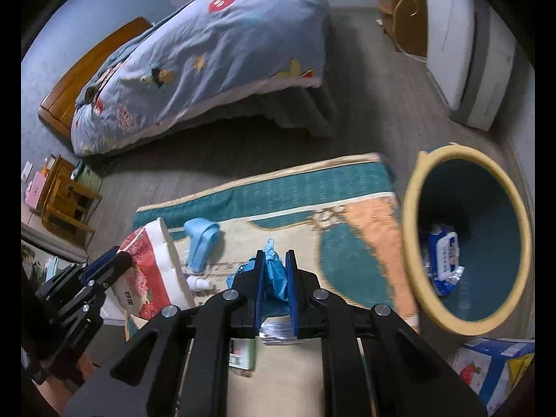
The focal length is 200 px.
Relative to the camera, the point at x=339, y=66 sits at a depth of 76.8 cm.
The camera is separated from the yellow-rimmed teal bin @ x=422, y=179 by 19.4 cm.
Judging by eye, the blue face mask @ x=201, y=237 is 25.9 cm from the camera.
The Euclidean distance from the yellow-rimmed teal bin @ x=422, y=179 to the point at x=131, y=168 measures 134.4 cm.
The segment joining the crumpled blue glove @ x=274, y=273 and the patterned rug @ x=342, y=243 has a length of 14.1 cm.
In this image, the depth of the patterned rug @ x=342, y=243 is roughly 23.0 cm.
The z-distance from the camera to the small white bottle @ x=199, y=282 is 25.4 cm.
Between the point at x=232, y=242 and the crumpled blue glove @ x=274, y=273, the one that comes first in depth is the crumpled blue glove @ x=274, y=273.
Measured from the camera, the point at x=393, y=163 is 49.3 cm away.
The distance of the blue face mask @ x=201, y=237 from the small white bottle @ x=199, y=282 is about 6.6 cm.
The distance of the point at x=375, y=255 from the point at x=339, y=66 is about 98.5 cm.
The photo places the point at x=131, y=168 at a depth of 97.2 cm.
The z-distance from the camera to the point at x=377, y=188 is 23.8 cm.
